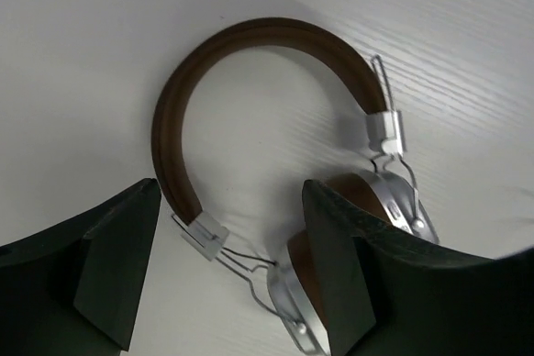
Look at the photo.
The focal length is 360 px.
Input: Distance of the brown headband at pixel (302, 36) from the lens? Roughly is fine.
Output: about 22 centimetres
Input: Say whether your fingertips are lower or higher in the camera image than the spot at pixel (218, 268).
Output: higher
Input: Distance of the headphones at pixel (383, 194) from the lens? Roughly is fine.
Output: about 20 centimetres
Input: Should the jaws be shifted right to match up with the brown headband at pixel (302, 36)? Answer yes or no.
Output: yes
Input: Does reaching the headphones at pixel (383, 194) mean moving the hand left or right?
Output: right
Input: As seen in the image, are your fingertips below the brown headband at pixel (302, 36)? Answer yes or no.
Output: yes
